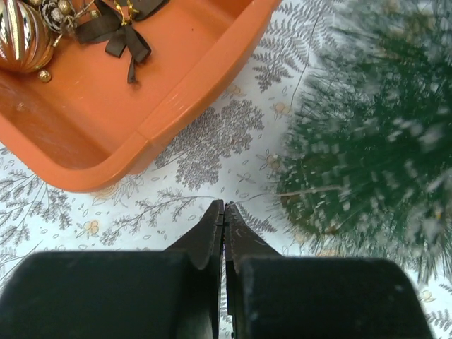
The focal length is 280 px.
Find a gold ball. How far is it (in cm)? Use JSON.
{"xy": [44, 75], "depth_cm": 32.5}
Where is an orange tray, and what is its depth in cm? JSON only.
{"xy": [85, 128], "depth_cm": 31.3}
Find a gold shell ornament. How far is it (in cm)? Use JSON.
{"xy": [25, 38], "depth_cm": 28.6}
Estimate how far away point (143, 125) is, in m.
0.20
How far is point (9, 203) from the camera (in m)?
0.31
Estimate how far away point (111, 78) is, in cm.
32.7
